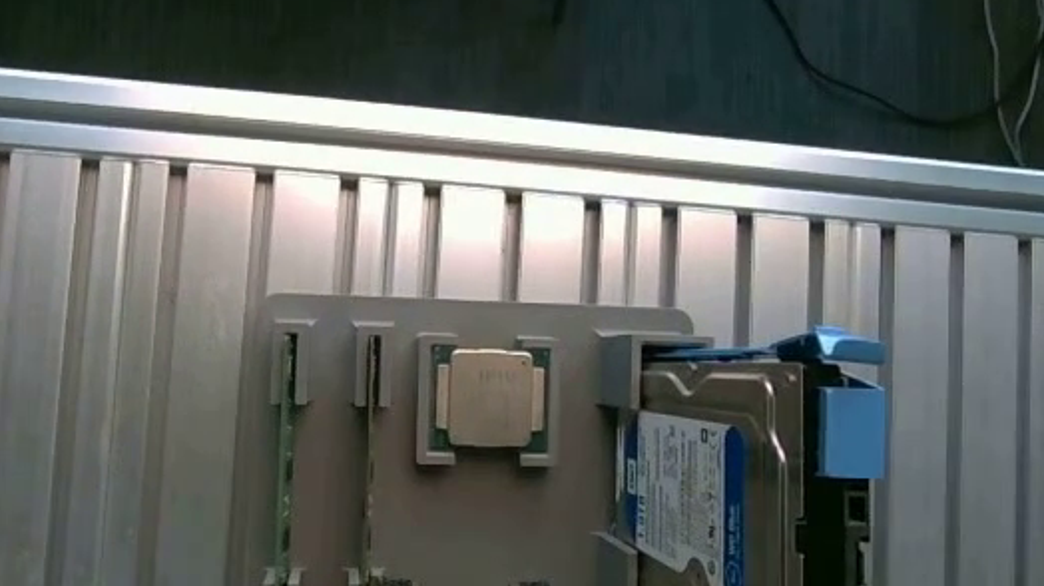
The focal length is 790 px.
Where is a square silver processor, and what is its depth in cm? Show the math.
Pixel: (491, 383)
Opposite edges: (490, 349), (490, 447)
Size in pixels = 447 - 349 = 98 px
Real size: about 4.4 cm
Depth = focal length * real size / size in pixels = 790 * 4.4 / 98 = 35.5 cm
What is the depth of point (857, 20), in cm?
138.2
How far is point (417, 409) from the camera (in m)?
0.361
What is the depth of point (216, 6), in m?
1.232
